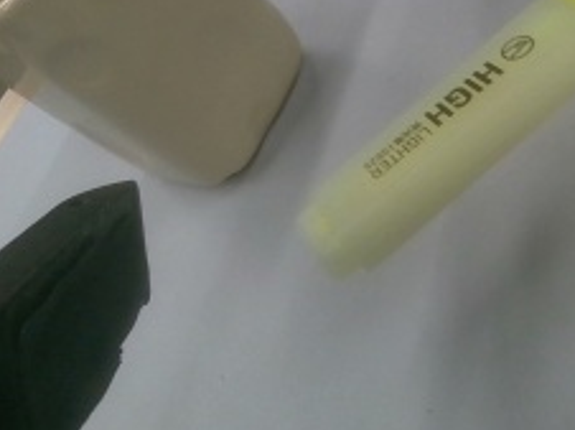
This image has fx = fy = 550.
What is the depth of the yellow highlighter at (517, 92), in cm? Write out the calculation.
Actual size ≈ 2.1 cm
Endpoints: (478, 49), (541, 119)
Apparent size = sqrt((541 - 478)^2 + (119 - 49)^2) = 94 px
Distance from the camera = focal length * actual size / apparent size = 550 * 2.1 / 94 = 12.3 cm
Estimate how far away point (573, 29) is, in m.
0.117
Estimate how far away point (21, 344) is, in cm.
6.0
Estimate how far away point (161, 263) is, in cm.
23.1
